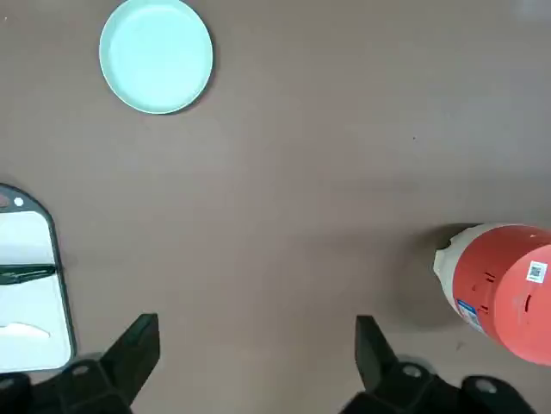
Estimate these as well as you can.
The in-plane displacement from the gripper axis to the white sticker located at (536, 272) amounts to 33.4 centimetres to the right and 5.9 centimetres down.
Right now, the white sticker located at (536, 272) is 43.0 centimetres from the gripper tips.
